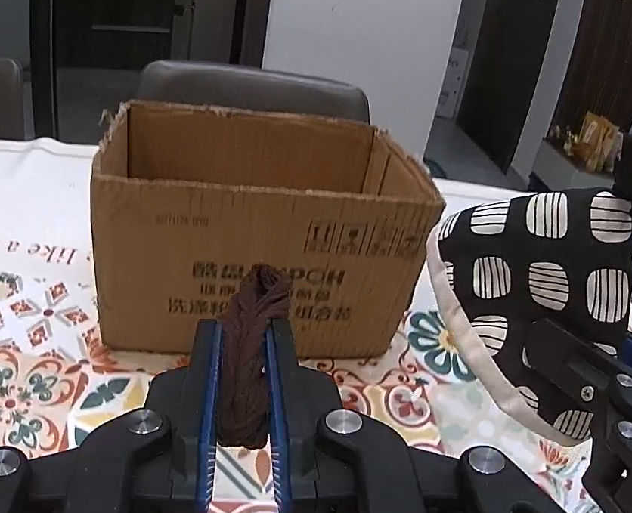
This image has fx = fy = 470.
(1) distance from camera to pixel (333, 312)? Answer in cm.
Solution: 34.5 centimetres
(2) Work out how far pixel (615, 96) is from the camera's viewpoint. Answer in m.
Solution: 2.281 metres
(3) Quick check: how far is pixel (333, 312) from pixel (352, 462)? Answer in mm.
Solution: 274 millimetres
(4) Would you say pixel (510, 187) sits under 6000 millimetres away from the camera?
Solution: Yes
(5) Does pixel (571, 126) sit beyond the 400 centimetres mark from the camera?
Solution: No
